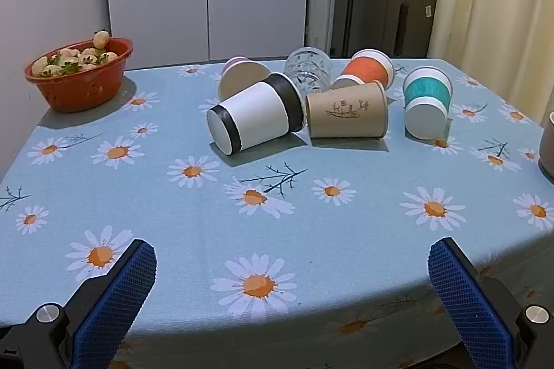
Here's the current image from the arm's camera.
Prompt: If the robot grabbed at the view's centre and missed the red bowl at <82, 91>, on which side of the red bowl at <82, 91> did that attempt land, right or left?
Response: right

Prompt: Which side of centre would the red bowl at <82, 91> appear on in a copy of this photo wrongly mirrored left-to-right twice, right or left?
Response: left

